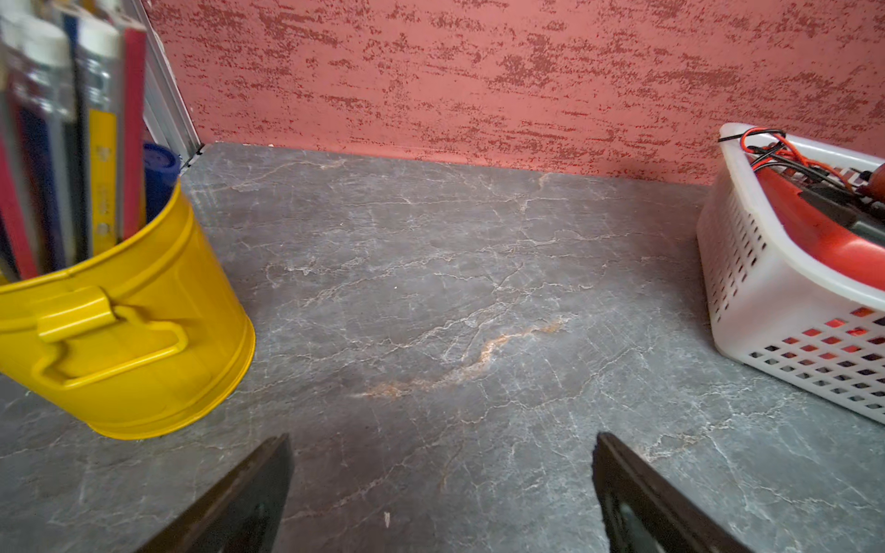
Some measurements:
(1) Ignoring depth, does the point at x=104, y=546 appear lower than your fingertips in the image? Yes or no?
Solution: yes
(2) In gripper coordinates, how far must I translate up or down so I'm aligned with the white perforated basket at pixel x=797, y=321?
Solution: down 26 mm
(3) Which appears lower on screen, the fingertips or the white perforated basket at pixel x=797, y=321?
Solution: the fingertips
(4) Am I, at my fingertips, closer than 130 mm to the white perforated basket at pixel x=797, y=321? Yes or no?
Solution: no
